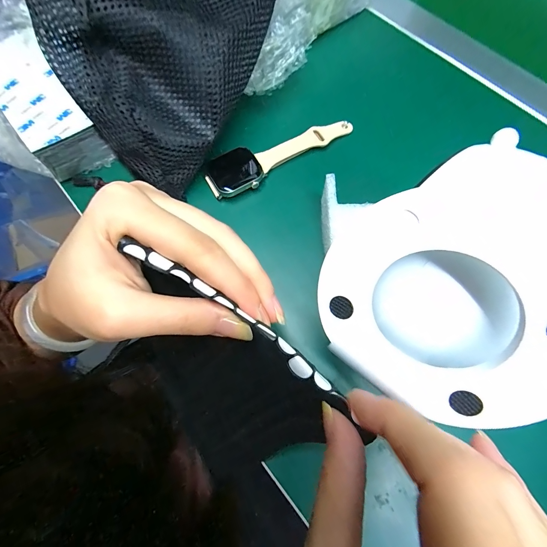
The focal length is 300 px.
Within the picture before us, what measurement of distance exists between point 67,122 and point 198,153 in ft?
0.342

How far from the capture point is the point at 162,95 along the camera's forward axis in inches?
7.95

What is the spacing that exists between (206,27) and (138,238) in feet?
0.544

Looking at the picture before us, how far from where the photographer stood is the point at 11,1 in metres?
0.239

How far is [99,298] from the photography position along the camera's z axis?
11.2 cm

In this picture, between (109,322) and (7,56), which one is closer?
(109,322)

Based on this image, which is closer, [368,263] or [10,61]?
[368,263]

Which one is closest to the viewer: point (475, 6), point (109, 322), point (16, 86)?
point (109, 322)

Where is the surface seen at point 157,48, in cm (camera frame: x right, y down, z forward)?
(-7.2, -13.8, 18.4)

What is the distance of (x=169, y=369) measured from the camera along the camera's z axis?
0.944 feet

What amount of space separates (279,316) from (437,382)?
0.210 feet

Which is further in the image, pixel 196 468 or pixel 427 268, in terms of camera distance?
pixel 196 468

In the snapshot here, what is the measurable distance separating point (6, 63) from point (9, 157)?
0.072 m

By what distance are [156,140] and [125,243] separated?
11.8 cm

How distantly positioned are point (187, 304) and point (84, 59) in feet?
0.573

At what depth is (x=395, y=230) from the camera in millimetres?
102

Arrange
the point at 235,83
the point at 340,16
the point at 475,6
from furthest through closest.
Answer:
the point at 475,6, the point at 340,16, the point at 235,83

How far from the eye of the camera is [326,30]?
0.296 metres

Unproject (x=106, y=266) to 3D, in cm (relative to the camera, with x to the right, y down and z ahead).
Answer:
(-6.4, -0.3, 11.4)

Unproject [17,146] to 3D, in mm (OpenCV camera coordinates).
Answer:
(-217, -107, 252)

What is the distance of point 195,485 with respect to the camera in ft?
0.863

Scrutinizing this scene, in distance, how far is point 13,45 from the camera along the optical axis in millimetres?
244

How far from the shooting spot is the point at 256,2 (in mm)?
207
